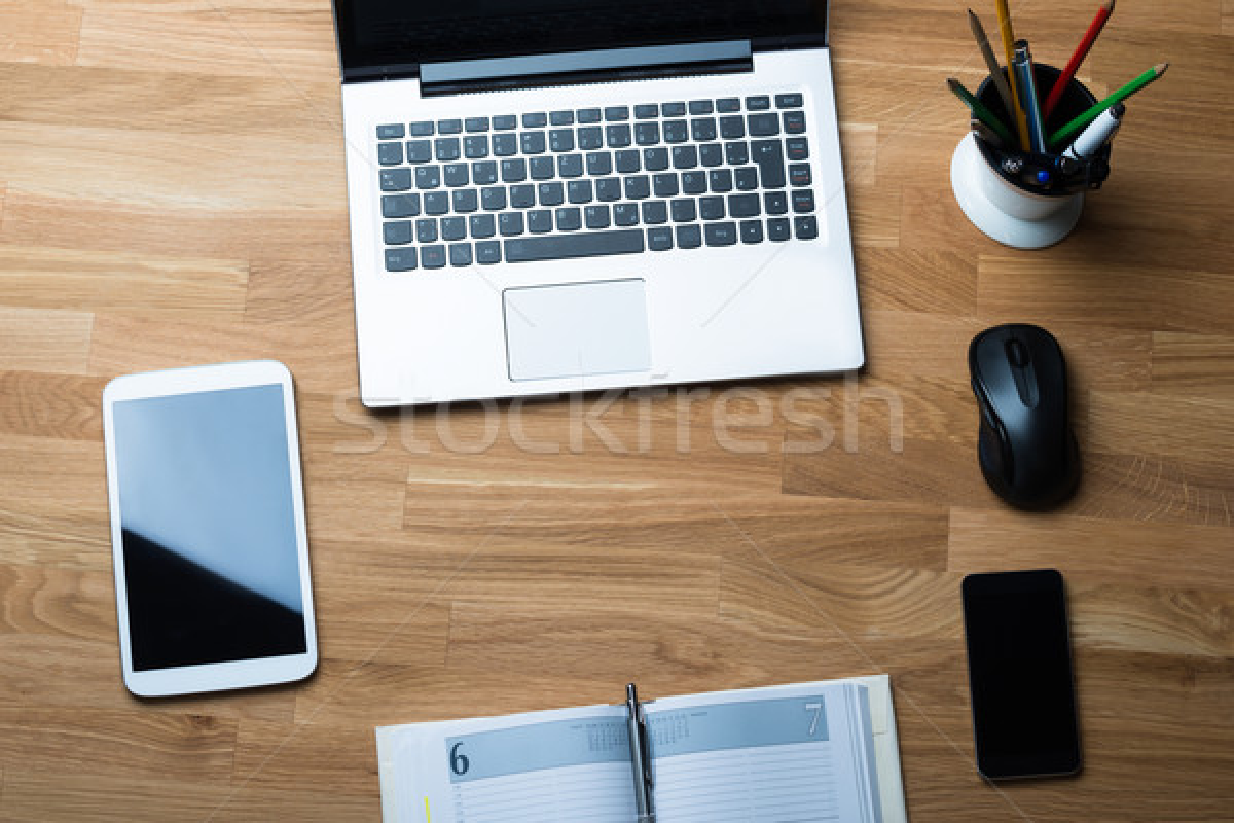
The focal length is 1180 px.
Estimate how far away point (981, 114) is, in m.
0.93
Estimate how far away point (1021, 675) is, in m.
0.97
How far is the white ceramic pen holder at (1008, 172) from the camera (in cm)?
98.7
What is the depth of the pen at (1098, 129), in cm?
88.6
